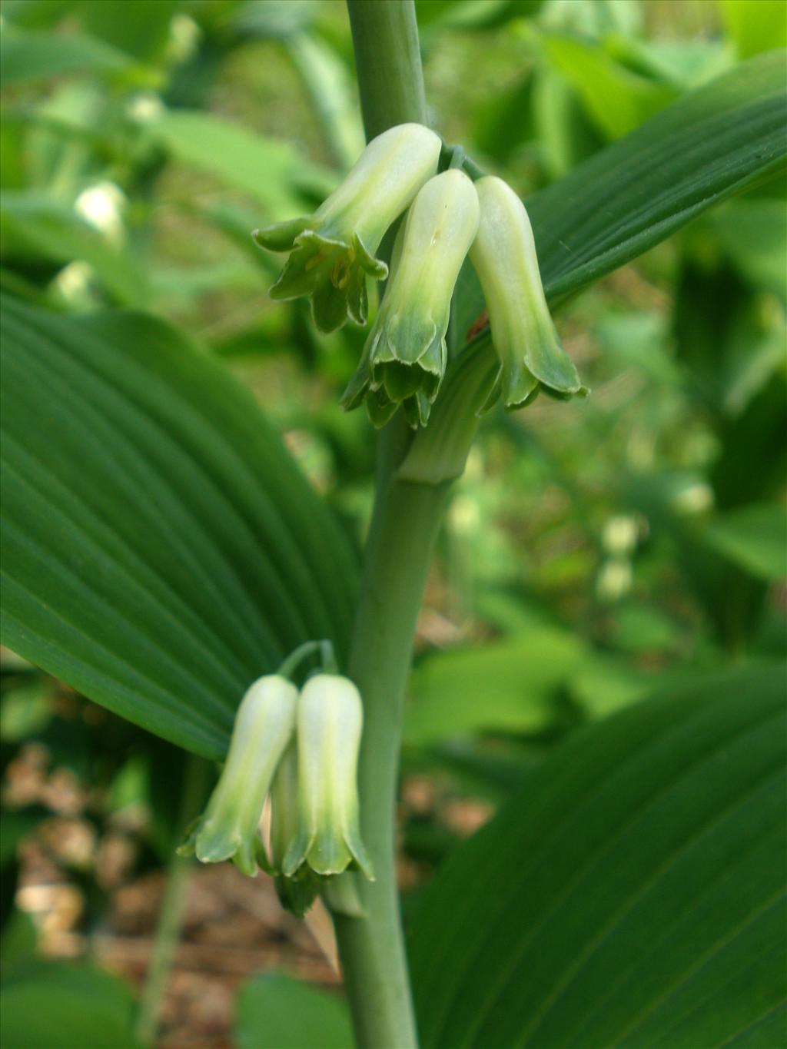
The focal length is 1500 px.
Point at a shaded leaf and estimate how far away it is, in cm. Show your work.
Position in the image: (490, 687)
Edges: (406, 716), (582, 654)
Span in the image = √((582 - 406)² + (716 - 654)²) = 187 px
Physical span ≈ 3.5 cm
Distance = focal length × physical span / span in the image = 1500 × 3.5 / 187 = 28.1 cm
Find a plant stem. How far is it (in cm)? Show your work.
Position in the image: (170, 907)
Edges: (145, 1044), (200, 758)
Span in the image = √((200 - 145)² + (1044 - 758)²) = 291 px
Physical span ≈ 5.4 cm
Distance = focal length × physical span / span in the image = 1500 × 5.4 / 291 = 27.8 cm
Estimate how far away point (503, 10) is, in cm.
30.2
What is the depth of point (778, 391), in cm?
28.5
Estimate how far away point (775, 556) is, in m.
0.260
